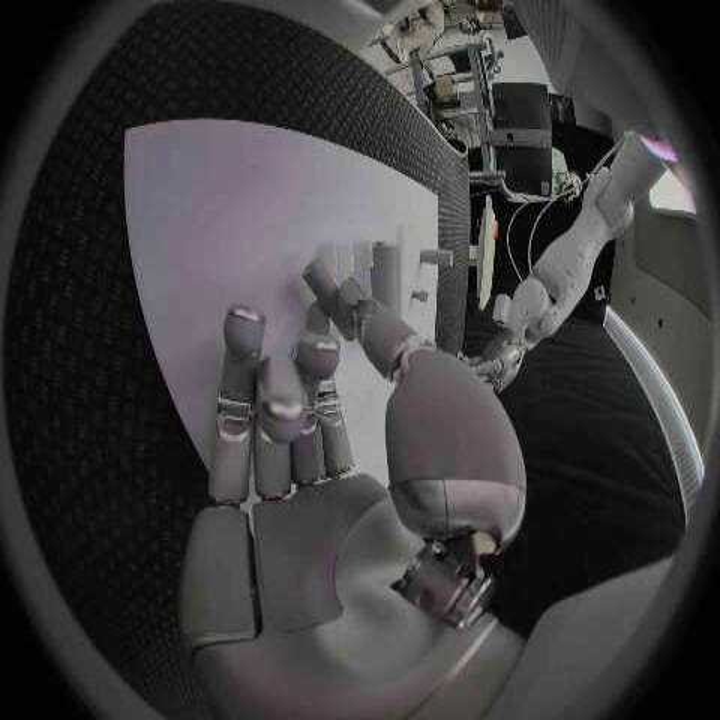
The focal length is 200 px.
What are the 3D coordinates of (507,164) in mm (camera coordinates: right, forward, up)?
(825, 707, 841)

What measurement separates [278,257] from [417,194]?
220 mm

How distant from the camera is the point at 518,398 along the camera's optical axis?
1414 millimetres

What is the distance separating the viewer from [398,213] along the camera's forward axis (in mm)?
200

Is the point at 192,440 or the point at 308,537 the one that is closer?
the point at 308,537

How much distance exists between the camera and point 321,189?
12.3 cm

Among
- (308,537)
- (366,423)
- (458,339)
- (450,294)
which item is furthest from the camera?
(458,339)

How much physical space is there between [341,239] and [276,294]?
0.213ft

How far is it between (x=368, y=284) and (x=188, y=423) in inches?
6.47

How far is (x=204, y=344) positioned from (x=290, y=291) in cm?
5.8

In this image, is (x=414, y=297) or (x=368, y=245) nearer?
(x=368, y=245)

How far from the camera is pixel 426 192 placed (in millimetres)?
254

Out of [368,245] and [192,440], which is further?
[368,245]

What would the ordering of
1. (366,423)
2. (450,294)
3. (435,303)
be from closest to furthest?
(366,423) < (435,303) < (450,294)

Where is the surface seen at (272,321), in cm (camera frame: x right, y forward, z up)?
(-5.1, 11.7, 1.8)

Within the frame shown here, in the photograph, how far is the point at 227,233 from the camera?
85mm

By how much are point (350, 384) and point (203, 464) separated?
133 millimetres

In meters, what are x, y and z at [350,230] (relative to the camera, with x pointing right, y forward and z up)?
(-0.004, 0.152, 0.084)

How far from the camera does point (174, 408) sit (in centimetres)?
8.2

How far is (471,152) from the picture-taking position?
1.209 m

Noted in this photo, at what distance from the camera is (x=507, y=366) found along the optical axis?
1.247ft

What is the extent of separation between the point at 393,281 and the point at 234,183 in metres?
0.127

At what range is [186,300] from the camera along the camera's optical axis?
76mm
